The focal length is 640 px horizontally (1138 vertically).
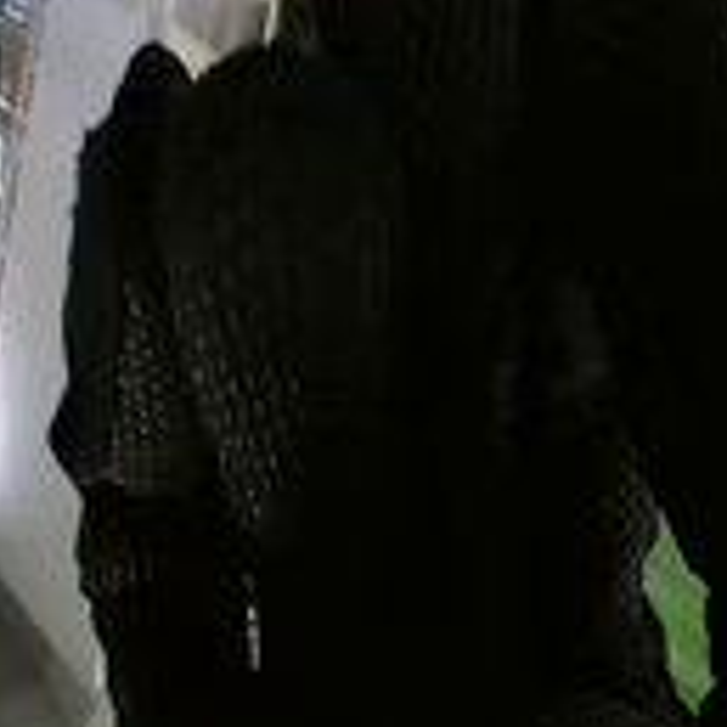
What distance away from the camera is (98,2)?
2.996 meters

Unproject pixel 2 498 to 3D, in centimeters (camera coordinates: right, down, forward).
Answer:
(-180.7, 38.1, 329.7)

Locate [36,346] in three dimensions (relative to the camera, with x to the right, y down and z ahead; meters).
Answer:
(-1.589, -0.048, 3.189)

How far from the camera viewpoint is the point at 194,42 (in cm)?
275.2

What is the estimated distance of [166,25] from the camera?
283.1cm

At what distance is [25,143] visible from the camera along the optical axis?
3.191m

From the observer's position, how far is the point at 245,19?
269.8 cm

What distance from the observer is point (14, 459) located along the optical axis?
3262mm

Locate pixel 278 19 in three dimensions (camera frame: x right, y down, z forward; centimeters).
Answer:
(-35.6, -82.5, 272.5)

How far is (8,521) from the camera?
3.286 m

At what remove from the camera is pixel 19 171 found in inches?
126.44

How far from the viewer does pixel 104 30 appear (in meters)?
2.982
